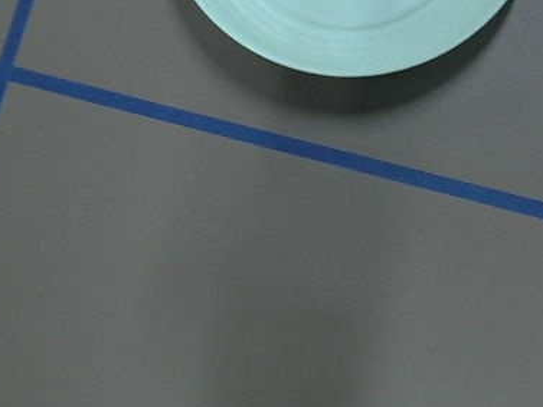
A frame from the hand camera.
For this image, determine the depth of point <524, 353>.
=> Approx. 386 mm
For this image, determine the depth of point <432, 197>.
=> Approx. 403 mm
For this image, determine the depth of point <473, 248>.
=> Approx. 396 mm
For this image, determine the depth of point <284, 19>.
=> Approx. 415 mm
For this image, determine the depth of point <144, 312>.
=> Approx. 419 mm
